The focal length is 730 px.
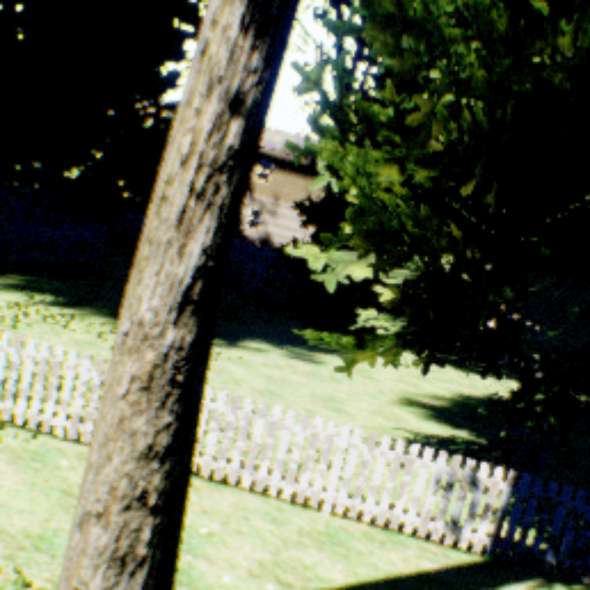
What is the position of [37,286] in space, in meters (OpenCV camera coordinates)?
(-6.64, -0.08, 21.62)

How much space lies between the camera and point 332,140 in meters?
13.0

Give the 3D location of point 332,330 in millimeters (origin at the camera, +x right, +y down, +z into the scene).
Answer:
(1485, 1309, 25563)

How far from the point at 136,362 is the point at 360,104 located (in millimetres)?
8351

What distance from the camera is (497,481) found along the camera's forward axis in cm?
927

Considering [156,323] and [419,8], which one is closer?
[156,323]

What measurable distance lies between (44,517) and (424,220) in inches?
250

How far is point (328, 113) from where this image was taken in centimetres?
1414

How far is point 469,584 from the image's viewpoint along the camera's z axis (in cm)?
861

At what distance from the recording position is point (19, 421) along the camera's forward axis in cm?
1100

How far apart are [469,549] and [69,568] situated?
18.9 ft

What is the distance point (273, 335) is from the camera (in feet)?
73.1

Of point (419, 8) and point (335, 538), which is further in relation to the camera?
point (419, 8)

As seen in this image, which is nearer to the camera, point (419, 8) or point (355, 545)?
point (355, 545)

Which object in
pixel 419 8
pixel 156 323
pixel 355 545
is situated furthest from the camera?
pixel 419 8

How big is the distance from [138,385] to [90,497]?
3.15ft

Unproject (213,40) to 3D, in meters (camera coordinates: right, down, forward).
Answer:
(-0.48, -1.71, 5.35)

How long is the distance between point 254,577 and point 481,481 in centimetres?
324

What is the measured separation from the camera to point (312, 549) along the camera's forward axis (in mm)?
8852

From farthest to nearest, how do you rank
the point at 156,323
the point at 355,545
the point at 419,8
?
1. the point at 419,8
2. the point at 355,545
3. the point at 156,323

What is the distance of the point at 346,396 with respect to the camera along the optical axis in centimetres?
1673

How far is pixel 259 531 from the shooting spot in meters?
9.11

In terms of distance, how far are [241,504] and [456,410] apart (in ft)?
30.0
